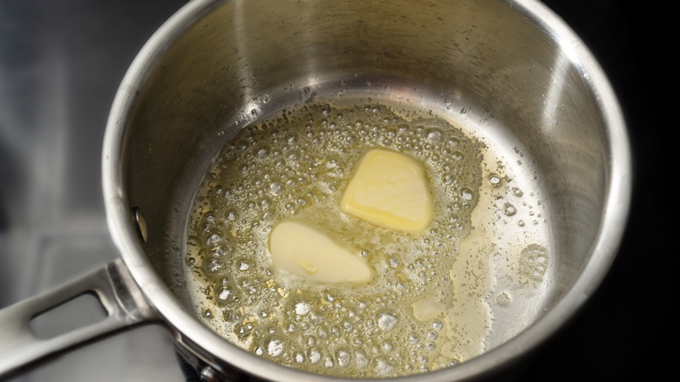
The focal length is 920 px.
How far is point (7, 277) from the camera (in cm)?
34.3
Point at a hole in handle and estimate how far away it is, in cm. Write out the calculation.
Location: (68, 317)
Endpoints: (30, 330), (101, 304)
Size in pixels = √((101 − 30)² + (330 − 304)²) = 76 px
Physical size ≈ 2.8 cm
Depth = focal length × physical size / size in pixels = 920 × 2.8 / 76 = 33.9 cm
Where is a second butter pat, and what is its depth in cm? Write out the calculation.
Location: (315, 255)
Endpoints: (269, 236), (370, 277)
Size in pixels = √((370 − 269)² + (277 − 236)²) = 109 px
Physical size ≈ 3.8 cm
Depth = focal length × physical size / size in pixels = 920 × 3.8 / 109 = 32.1 cm
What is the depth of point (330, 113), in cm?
36.6
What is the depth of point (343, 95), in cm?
37.1
